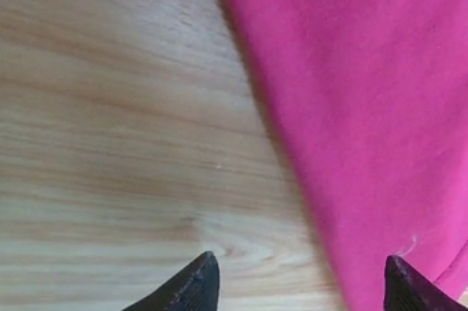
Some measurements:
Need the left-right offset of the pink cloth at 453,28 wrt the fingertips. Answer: right 0.047 meters
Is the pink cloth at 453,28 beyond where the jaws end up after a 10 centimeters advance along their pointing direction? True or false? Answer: false
